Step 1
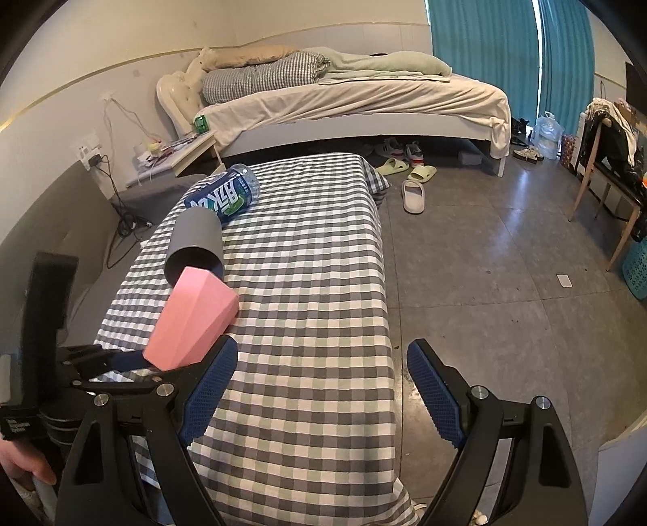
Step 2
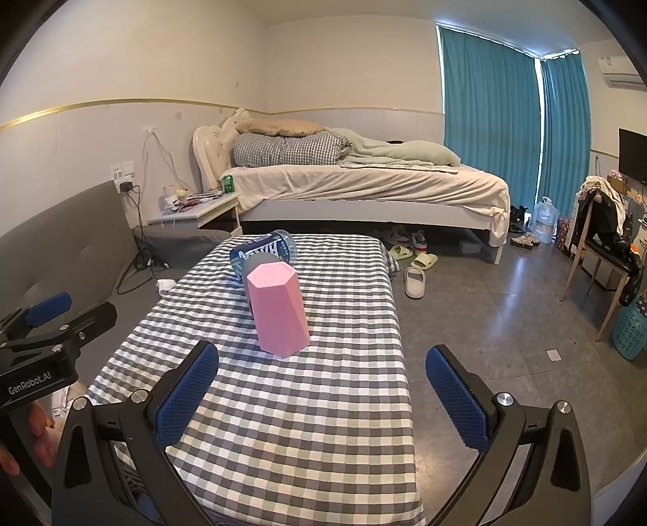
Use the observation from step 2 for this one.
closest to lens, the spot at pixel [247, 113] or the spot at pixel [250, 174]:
The spot at pixel [250, 174].
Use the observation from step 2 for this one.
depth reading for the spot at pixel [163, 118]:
1090 millimeters.
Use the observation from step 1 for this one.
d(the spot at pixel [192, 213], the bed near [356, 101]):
1261 millimeters.
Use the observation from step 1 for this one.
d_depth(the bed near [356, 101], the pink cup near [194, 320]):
944 millimeters.
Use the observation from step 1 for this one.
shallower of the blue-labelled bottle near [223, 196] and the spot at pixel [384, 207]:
The blue-labelled bottle near [223, 196].
